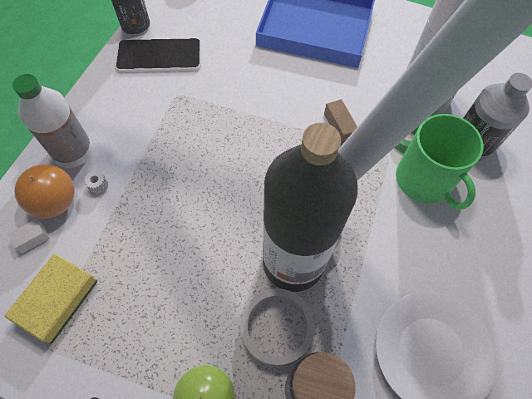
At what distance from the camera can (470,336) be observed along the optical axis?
0.576 metres

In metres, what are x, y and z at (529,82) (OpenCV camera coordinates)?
(0.346, -0.153, 0.584)

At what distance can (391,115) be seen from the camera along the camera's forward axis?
37.4 cm

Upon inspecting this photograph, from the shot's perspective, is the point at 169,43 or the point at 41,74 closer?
the point at 169,43

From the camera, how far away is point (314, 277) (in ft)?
1.848

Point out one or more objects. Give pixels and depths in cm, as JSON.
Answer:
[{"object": "sponge", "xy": [51, 298], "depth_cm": 56.9}, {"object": "mug", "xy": [445, 149], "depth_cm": 67.3}]

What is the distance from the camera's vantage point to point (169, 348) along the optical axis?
0.574 m

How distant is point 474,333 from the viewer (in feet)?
1.889

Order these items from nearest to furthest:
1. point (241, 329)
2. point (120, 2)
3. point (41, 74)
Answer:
point (241, 329) → point (120, 2) → point (41, 74)

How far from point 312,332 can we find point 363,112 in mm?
373

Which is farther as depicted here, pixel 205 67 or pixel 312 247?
pixel 205 67

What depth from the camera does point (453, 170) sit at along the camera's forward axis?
0.580m

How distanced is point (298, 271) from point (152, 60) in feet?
1.553

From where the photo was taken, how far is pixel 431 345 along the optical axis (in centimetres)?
57.7

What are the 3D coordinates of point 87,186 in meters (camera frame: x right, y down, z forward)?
(-0.260, -0.019, 0.650)

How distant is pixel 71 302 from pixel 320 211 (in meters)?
0.369

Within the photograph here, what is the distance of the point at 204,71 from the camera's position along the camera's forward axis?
77.2 cm

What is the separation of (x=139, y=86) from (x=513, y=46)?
0.671 meters
